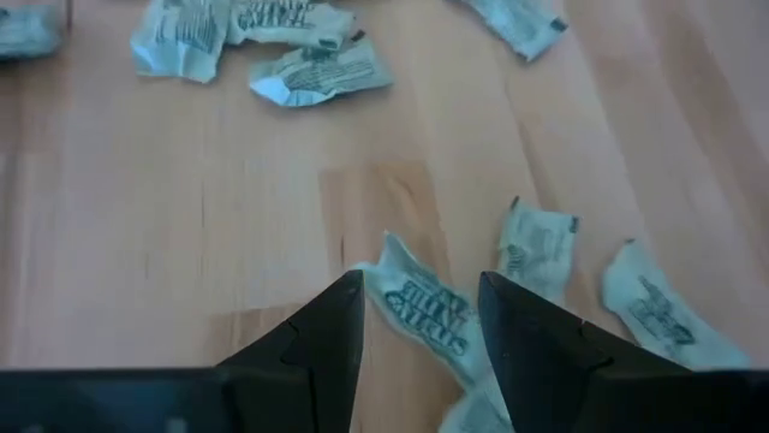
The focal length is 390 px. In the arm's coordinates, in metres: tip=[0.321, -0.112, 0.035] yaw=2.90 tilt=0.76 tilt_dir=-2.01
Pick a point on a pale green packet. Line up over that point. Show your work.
Pale green packet: at (180, 34)
Where the gripper would land: (406, 303)
Error right in the picture ≈ -0.087 m
Error up in the picture ≈ 0.097 m
Picture right, in the arm's axes = (cos(yaw), sin(yaw)) = (cos(2.90), sin(2.90)) = (-0.971, 0.239)
Picture up, in the arm's axes = (-sin(yaw), cos(yaw)) = (-0.239, -0.971)
Move = error right × picture right + error up × picture up = -0.087 × (-0.971, 0.239) + 0.097 × (-0.239, -0.971) = (0.061, -0.115) m
Target = tip + move = (0.321, -0.112) + (0.061, -0.115) = (0.382, -0.227) m
Distance to move = √(0.061² + (-0.115)²) = 0.130 m
Lined up before the move (within 0.02 m)? 0.130 ≥ 0.02, so no
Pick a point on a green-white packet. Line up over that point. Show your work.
Green-white packet: at (300, 23)
Where the gripper would land: (406, 303)
Error right in the picture ≈ -0.043 m
Error up in the picture ≈ 0.107 m
Picture right, in the arm's axes = (cos(yaw), sin(yaw)) = (cos(2.90), sin(2.90)) = (-0.971, 0.239)
Picture up, in the arm's axes = (-sin(yaw), cos(yaw)) = (-0.239, -0.971)
Move = error right × picture right + error up × picture up = -0.043 × (-0.971, 0.239) + 0.107 × (-0.239, -0.971) = (0.016, -0.114) m
Target = tip + move = (0.321, -0.112) + (0.016, -0.114) = (0.337, -0.226) m
Distance to move = √(0.016² + (-0.114)²) = 0.115 m
Lined up before the move (within 0.02 m)? 0.115 ≥ 0.02, so no
